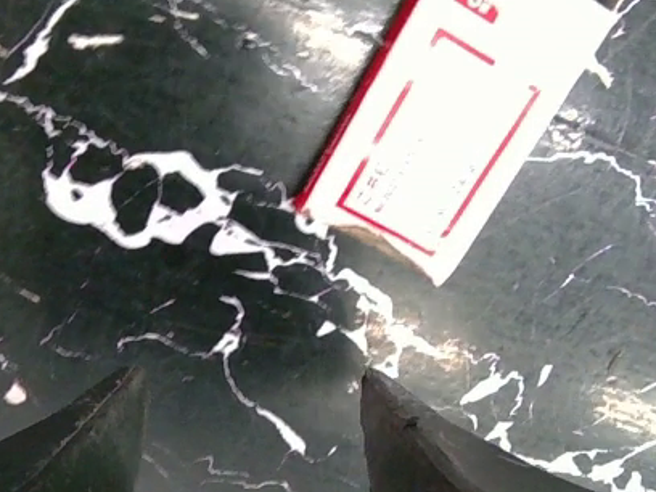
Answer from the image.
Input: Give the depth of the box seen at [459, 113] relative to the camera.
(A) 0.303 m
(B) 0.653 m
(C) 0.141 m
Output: (C) 0.141 m
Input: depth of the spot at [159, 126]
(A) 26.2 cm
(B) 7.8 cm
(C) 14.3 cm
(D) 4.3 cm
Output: (C) 14.3 cm
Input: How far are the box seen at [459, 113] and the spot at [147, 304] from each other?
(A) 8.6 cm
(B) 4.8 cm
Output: (A) 8.6 cm
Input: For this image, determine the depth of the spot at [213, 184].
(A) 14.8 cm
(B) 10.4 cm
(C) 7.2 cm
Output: (A) 14.8 cm
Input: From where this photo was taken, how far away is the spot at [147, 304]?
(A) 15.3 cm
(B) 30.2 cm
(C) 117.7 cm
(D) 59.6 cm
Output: (A) 15.3 cm
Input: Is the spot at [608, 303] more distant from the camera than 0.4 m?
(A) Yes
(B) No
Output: (B) No
